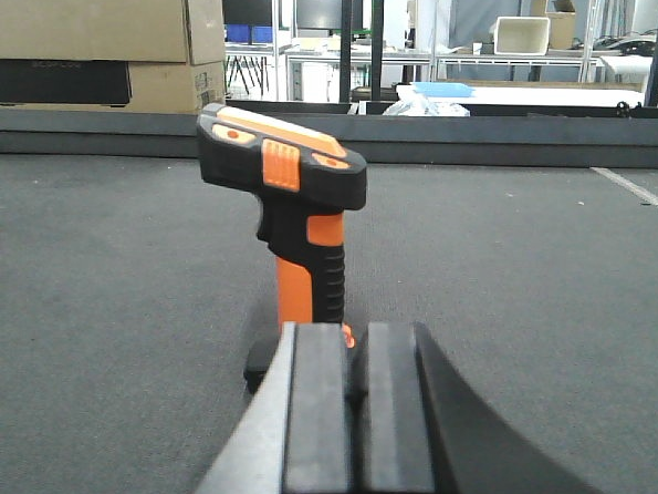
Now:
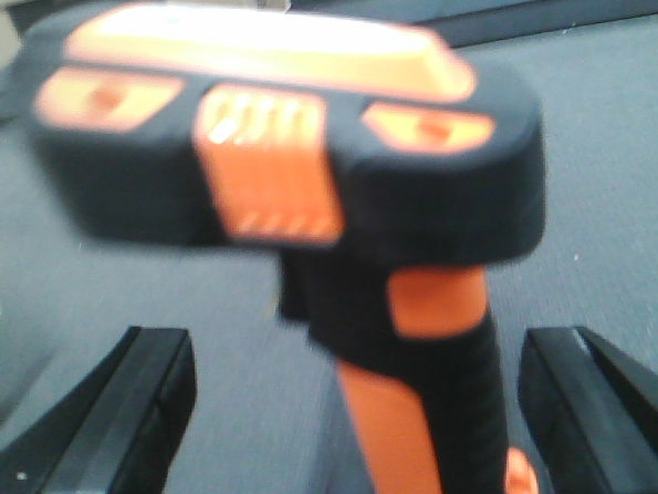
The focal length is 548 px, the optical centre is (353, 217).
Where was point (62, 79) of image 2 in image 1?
[217, 124]
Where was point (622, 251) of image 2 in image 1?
[423, 281]
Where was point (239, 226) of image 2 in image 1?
[268, 180]
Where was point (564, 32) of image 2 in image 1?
[425, 166]
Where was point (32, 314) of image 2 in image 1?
[27, 278]
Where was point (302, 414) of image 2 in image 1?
[232, 334]
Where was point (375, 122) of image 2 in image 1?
[315, 157]
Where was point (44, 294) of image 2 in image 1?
[35, 268]
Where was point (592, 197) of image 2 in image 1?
[415, 256]
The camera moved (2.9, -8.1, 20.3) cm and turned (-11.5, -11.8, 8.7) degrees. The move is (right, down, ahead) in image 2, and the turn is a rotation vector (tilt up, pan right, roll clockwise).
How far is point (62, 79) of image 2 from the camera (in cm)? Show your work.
Match in image 1: (217, 124)
Lens distortion: small
Without the rotation = (217, 124) rotated by (11.5, 11.8, -8.7) degrees = (307, 24)
Parallax in x = 307 - 62 = 245 px
Pixels from centre = 307 - 353 = -46 px
Depth = (focal length * move right - pixels from centre * move ahead) / parallax = (548 * 2.9 - (-46) * 20.3) / 245 = (1589.2 - (-933.8)) / 245 = 2523 / 245 = 10.3 cm
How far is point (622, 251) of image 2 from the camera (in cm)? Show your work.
Match in image 1: (423, 281)
Lens distortion: small
Without the rotation = (423, 281) rotated by (11.5, 11.8, -8.7) degrees = (543, 150)
Parallax in y = 150 - 251 = -101 px
Pixels from centre = 150 - 217 = -67 px
Depth = (focal length * move down - pixels from centre * move ahead) / parallax = (548 * (-8.1) - (-67) * 20.3) / (-101) = (-4438.8 - (-1360.1)) / (-101) = -3078.7 / (-101) = 30.5 cm
